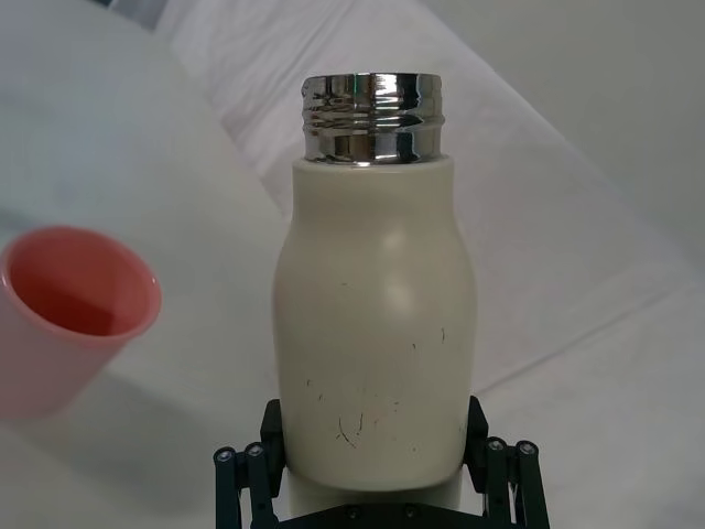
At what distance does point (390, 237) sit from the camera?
11.4 centimetres

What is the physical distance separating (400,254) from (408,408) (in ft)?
0.15

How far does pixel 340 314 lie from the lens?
0.12 m

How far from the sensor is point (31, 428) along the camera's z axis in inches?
8.56

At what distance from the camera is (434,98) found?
0.12 m

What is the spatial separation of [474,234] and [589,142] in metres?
0.33

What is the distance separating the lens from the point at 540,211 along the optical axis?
48.2 centimetres

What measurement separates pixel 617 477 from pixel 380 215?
0.48m

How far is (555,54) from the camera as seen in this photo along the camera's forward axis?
70.5 cm

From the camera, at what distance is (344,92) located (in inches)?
4.40

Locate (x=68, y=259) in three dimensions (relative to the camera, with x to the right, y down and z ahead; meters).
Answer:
(-0.143, -0.006, 0.215)

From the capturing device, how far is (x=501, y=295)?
19.67 inches

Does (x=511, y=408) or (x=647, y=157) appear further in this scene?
(x=647, y=157)

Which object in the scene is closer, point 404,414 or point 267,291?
point 404,414

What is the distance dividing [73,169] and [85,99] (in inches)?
5.00

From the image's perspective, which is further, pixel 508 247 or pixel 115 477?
pixel 508 247

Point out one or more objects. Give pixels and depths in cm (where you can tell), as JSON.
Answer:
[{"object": "cream-white thermos", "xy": [375, 332], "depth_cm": 11.7}, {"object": "pink cup lid", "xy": [66, 321]}]

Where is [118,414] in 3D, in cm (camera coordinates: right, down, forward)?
(-13.9, 8.4, 25.2)
